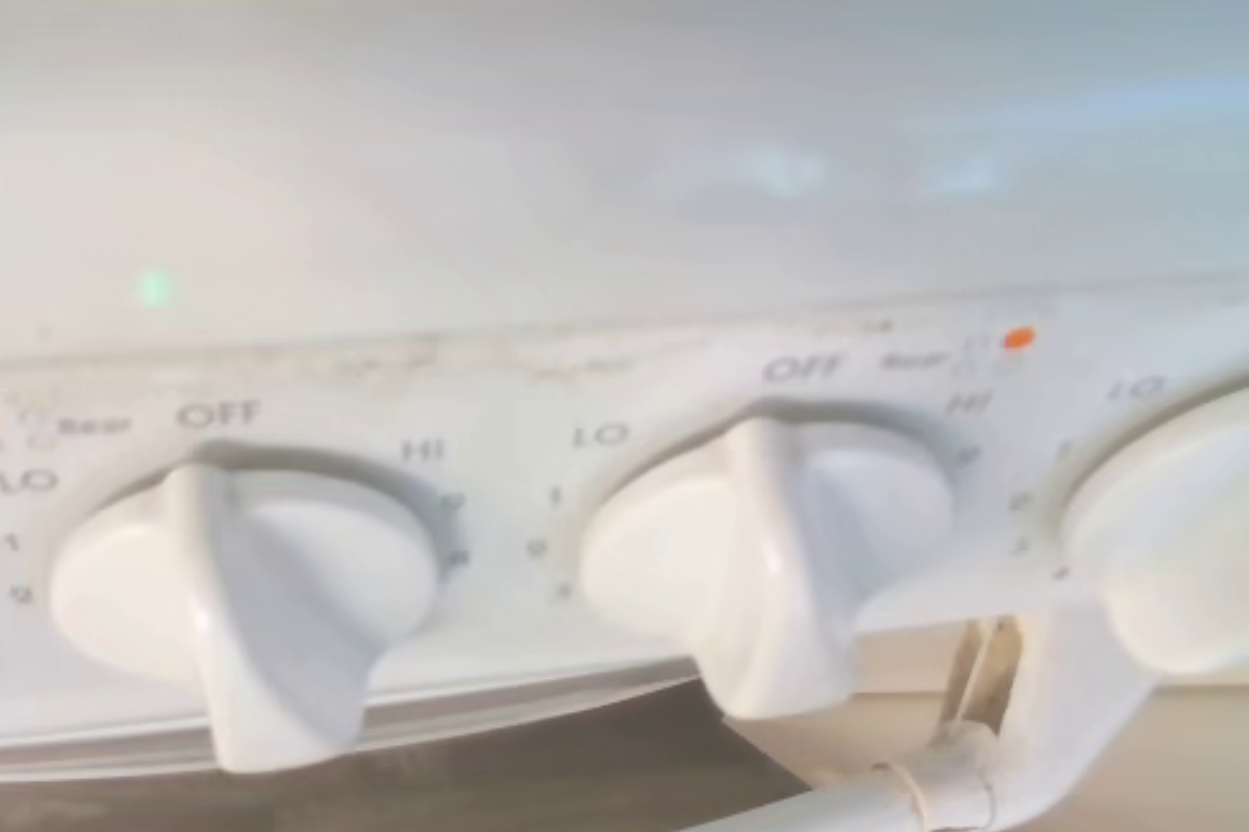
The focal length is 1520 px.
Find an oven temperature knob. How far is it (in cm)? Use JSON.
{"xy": [252, 589], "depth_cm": 18.4}
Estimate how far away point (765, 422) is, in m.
0.185
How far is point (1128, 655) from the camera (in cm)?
26.3
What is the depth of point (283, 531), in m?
0.185
